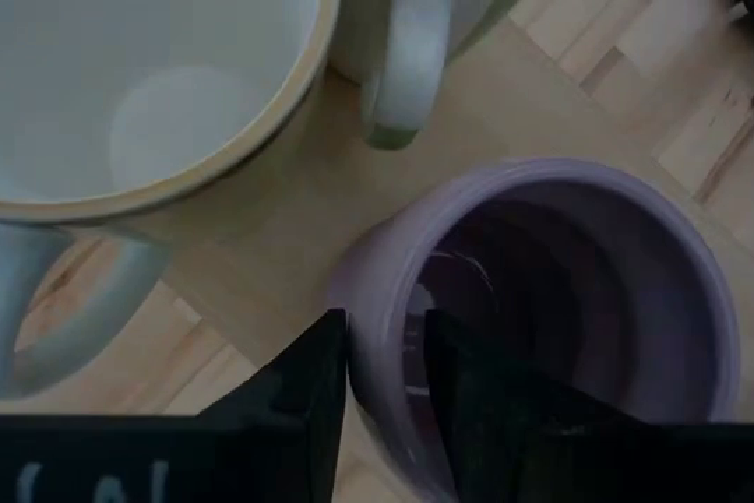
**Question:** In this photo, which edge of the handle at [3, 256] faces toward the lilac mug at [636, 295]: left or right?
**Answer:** right

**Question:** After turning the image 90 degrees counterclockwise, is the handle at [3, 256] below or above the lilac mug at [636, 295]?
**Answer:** below

